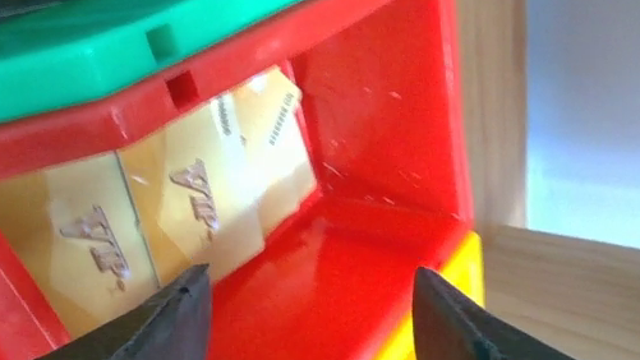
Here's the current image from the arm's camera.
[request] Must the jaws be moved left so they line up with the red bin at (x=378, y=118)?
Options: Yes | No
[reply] No
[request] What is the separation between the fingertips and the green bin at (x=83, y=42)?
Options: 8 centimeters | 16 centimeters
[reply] 8 centimeters
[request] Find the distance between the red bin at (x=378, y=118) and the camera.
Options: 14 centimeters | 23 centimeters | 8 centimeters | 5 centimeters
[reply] 23 centimeters
